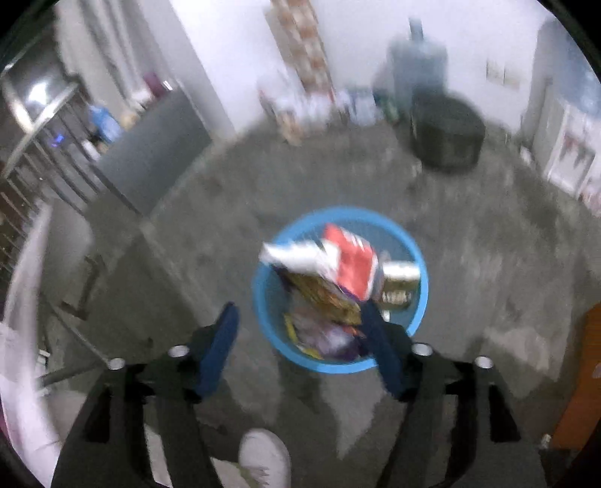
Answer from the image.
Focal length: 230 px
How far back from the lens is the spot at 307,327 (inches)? 13.9 inches
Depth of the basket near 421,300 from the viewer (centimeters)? 27.1 centimeters
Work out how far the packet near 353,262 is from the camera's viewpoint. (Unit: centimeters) 32.6 centimeters
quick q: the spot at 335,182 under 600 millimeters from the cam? No
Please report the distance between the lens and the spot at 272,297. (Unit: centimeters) 35.4 centimeters
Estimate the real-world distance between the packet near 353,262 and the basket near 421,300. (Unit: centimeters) 11.1 centimeters
